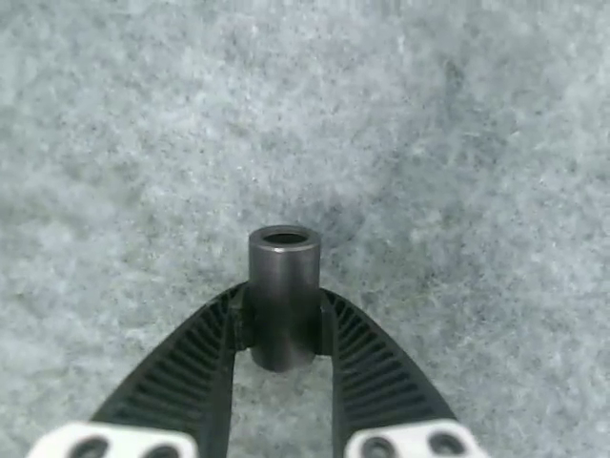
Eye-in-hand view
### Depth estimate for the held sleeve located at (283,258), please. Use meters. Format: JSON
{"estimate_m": 0.108}

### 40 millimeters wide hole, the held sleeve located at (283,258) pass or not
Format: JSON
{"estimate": true}

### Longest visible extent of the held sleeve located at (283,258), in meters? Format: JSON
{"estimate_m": 0.040}

